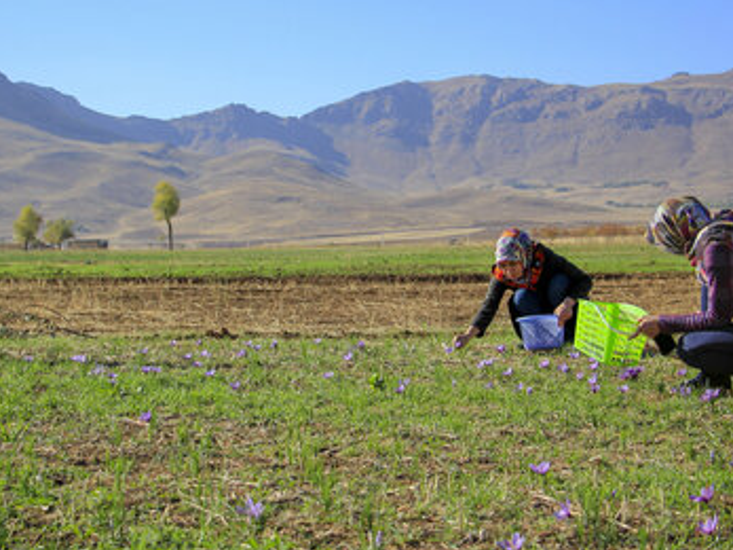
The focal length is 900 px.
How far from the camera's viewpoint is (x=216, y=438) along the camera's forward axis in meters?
6.54

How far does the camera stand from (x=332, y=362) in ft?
32.8

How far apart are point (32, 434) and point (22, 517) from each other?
5.91ft

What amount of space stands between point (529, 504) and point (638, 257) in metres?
43.6

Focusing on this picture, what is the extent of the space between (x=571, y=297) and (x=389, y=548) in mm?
5792

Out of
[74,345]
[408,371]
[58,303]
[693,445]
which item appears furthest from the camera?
[58,303]

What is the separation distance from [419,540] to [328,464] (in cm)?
144

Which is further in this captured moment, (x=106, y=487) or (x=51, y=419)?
(x=51, y=419)

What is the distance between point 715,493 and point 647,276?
85.1 ft

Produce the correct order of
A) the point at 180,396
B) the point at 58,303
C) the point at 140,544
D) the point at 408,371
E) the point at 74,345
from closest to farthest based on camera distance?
the point at 140,544 < the point at 180,396 < the point at 408,371 < the point at 74,345 < the point at 58,303

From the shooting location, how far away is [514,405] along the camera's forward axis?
765 centimetres

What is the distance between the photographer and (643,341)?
8.81 meters

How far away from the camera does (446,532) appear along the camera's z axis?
15.4 ft

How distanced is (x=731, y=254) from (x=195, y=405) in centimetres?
457

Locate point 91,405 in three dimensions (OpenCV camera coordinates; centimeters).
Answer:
(-228, 108, 742)

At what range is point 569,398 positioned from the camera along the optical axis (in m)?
7.88

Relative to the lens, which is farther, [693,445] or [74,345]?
[74,345]

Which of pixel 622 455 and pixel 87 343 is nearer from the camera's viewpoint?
pixel 622 455

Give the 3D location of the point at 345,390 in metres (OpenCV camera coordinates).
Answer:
(-0.20, 1.04, 8.21)

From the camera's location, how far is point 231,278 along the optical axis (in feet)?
104

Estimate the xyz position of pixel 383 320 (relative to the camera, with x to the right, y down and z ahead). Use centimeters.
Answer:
(33, 90, 1796)

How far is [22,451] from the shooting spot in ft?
19.8

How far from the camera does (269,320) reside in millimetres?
18261
